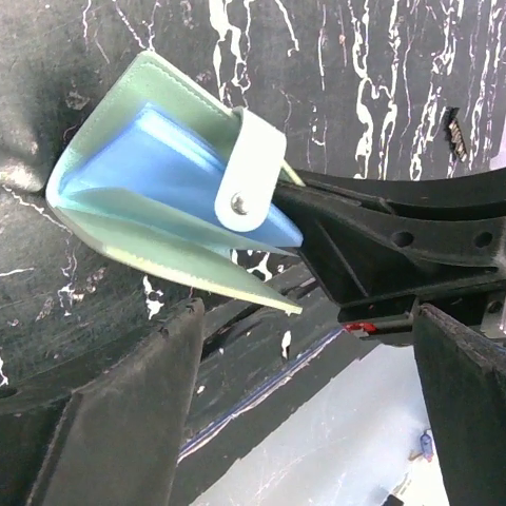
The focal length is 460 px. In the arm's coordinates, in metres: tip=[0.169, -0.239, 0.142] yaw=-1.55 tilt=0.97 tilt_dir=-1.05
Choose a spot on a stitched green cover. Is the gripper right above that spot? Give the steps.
Stitched green cover: at (182, 257)
Spot straight below the gripper: (188, 258)
Error right in the picture ≈ 0.000 m
Error up in the picture ≈ -0.001 m
Picture right, in the arm's axes = (cos(yaw), sin(yaw)) = (cos(-1.55), sin(-1.55)) = (0.021, -1.000)
Picture up, in the arm's axes = (-sin(yaw), cos(yaw)) = (1.000, 0.021)
Move = error right × picture right + error up × picture up = 0.000 × (0.021, -1.000) + (-0.001) × (1.000, 0.021) = (-0.001, 0.000) m
Goal = tip + move = (0.169, -0.239) + (-0.001, 0.000) = (0.168, -0.239) m
Length of the move = √((-0.001)² + 0.000²) = 0.001 m
Lined up (within 0.02 m)? 0.001 < 0.02, so yes
